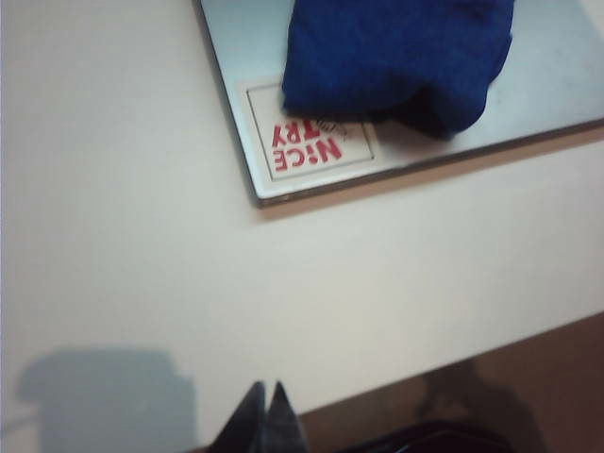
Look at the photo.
[INFO] the spot at [445, 114] z distance from camera (cm): 29
[INFO] the spot at [530, 261] z distance from camera (cm): 31
[INFO] the spot at [209, 144] z distance from camera (cm): 33
[INFO] the spot at [278, 193] z distance from camera (cm): 30
[INFO] the spot at [117, 108] z distance from camera (cm): 33
